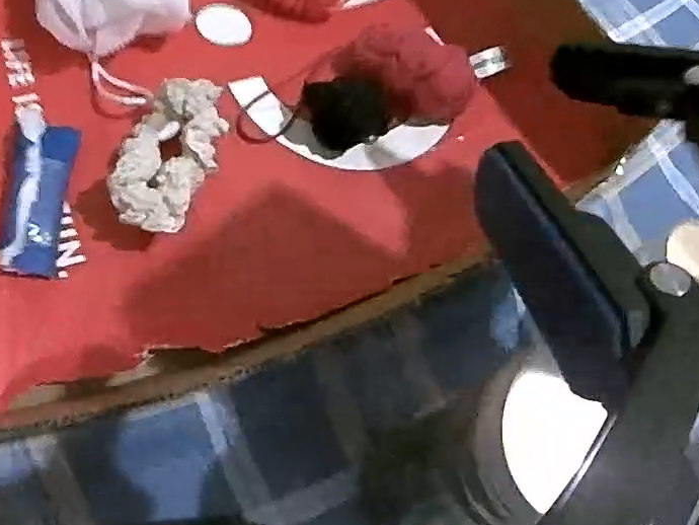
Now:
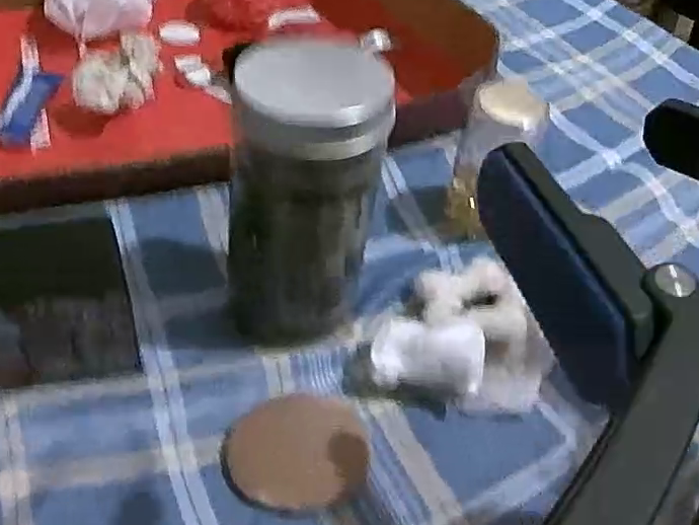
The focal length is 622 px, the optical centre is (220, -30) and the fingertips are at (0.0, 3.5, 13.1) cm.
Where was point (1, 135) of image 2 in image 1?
[14, 267]
